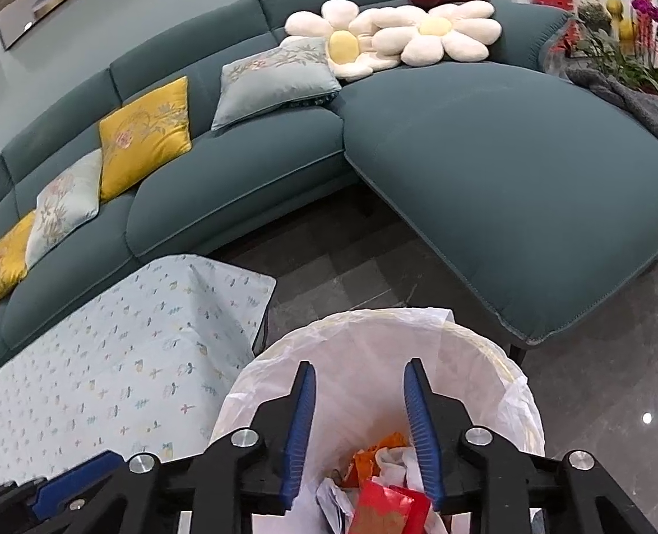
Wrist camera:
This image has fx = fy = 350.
Estimate the true distance between point column 540, row 155 and point column 269, row 486. Measure in centimetres. -> Straight line: 61 cm.
Estimate the true distance between point column 340, row 419 and point column 527, row 29. Measure in centimetres. -> Straight line: 135 cm.
Estimate the true distance between point column 361, row 220 and point column 283, row 332. Measure in centimetres. -> Straight line: 47 cm.
What depth does the camera see point column 540, row 155 at? Measure in centimetres. -> 49 cm.
What is the depth value of point column 361, row 220? Measure in centimetres. -> Roughly 116 cm.
Camera-wise, point column 527, row 29 or point column 269, row 486, which is closer? -> Point column 269, row 486 is the nearer one.
